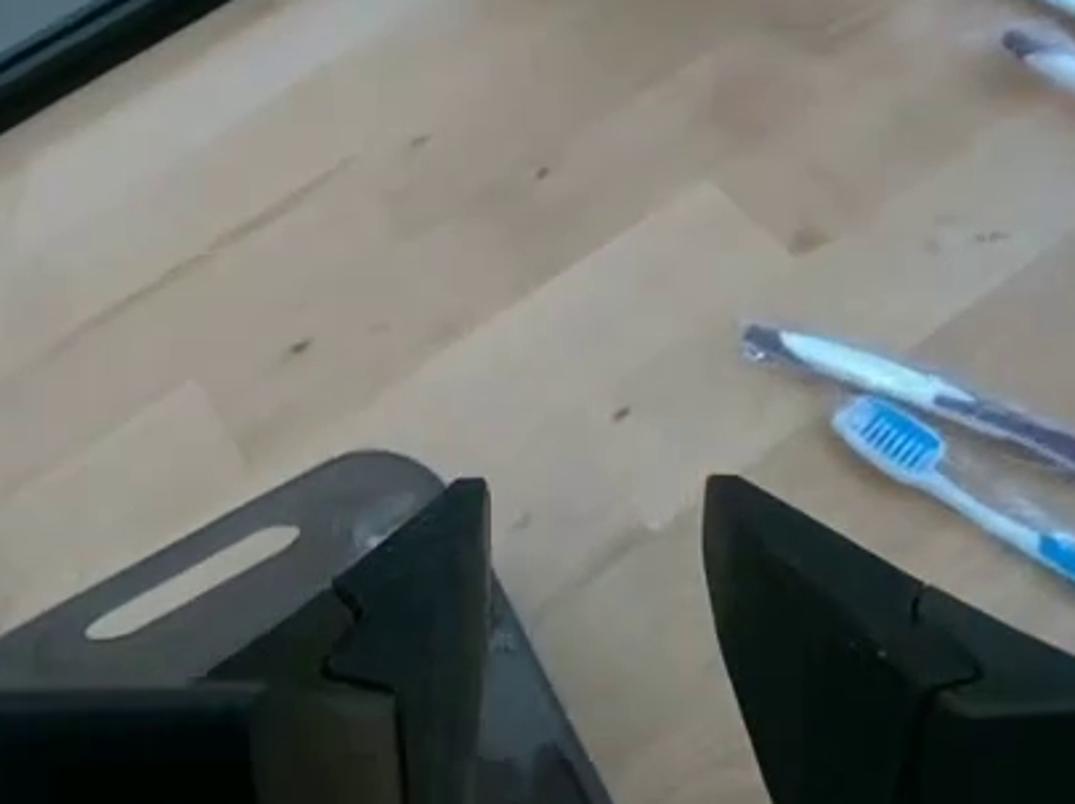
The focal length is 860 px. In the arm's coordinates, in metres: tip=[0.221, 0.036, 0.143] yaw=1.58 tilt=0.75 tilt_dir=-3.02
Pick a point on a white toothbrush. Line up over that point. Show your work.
White toothbrush: pixel (895, 441)
Where the gripper would land: (604, 623)
Error right in the picture: about 0.090 m
Error up in the picture: about 0.051 m
Picture right, in the arm's axes = (cos(yaw), sin(yaw)) = (cos(1.58), sin(1.58)) = (-0.009, 1.000)
Picture up, in the arm's axes = (-sin(yaw), cos(yaw)) = (-1.000, -0.009)
Move = error right * picture right + error up * picture up = 0.090 * (-0.009, 1.000) + 0.051 * (-1.000, -0.009) = (-0.052, 0.090) m
New position = tip + move = (0.221, 0.036) + (-0.052, 0.090) = (0.169, 0.126) m
Length of the move = sqrt((-0.052)^2 + 0.090^2) = 0.104 m
Lined up before the move (within 0.02 m)? 0.104 >= 0.02, so no
